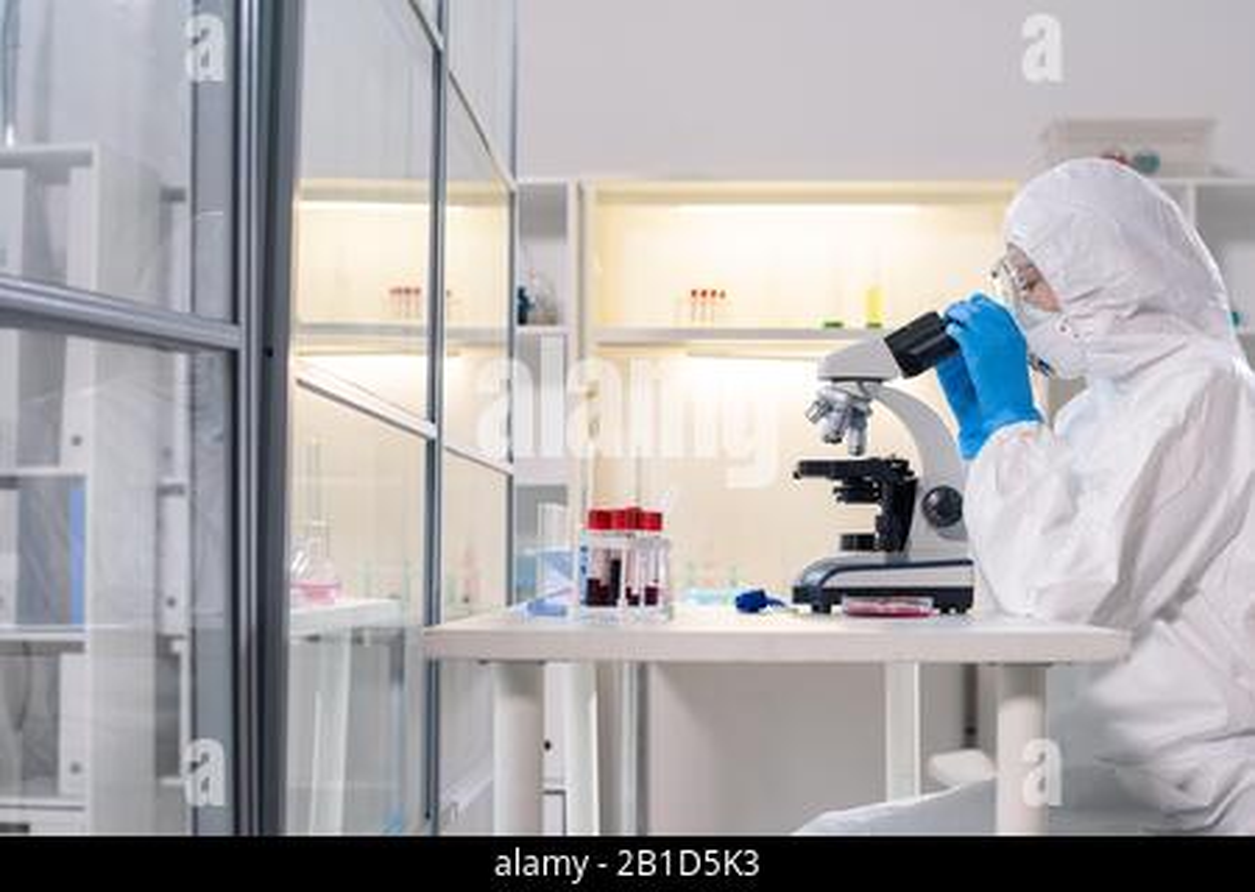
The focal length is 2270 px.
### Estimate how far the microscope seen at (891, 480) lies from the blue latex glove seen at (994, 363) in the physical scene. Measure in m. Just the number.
0.23

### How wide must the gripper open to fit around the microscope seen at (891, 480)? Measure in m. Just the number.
0.23

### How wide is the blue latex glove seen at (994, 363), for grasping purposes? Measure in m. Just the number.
0.09

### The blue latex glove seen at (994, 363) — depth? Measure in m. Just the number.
3.20

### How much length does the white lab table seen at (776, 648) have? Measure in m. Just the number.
0.81

